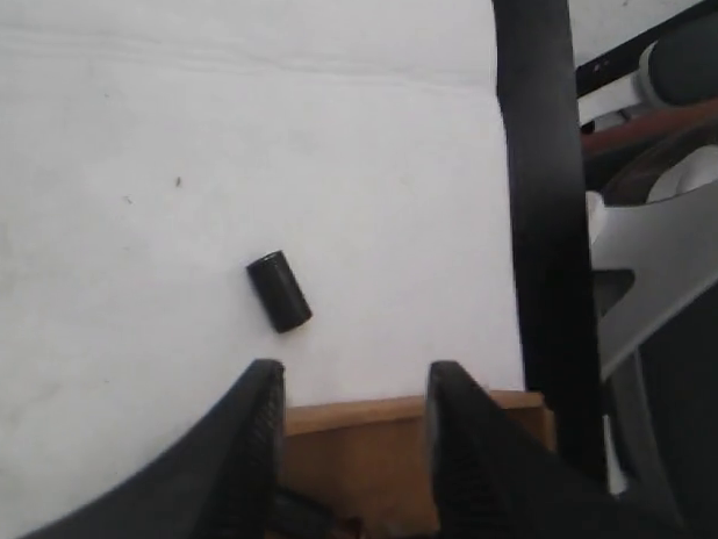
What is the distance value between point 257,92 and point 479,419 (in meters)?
0.221

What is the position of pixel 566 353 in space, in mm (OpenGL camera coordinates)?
(126, -51, -350)

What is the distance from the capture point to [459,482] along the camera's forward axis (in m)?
0.096

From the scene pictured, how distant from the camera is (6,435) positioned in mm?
219

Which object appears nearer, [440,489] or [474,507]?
[474,507]

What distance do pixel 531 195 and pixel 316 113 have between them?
0.144 m

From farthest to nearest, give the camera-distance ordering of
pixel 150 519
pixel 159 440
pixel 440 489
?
pixel 159 440 → pixel 440 489 → pixel 150 519

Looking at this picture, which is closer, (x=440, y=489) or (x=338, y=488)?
(x=440, y=489)

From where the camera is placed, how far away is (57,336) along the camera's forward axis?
229 mm

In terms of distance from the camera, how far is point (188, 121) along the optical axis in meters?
0.257

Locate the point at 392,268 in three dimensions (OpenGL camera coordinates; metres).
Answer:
(0.017, 0.000, -0.299)

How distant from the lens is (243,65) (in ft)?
0.886

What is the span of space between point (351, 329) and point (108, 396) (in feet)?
0.369

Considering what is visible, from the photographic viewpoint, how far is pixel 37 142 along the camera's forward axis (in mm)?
230

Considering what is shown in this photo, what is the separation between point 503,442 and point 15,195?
21.7 cm

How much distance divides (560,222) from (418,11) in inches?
6.04

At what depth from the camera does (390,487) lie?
287mm

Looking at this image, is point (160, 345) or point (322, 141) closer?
point (160, 345)

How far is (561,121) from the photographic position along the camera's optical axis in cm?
36.1

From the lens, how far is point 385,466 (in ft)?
0.940

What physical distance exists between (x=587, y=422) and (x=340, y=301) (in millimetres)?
181

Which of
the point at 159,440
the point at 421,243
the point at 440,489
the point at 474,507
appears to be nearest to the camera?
the point at 474,507

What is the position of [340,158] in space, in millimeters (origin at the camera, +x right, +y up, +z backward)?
(-9, 57, -289)
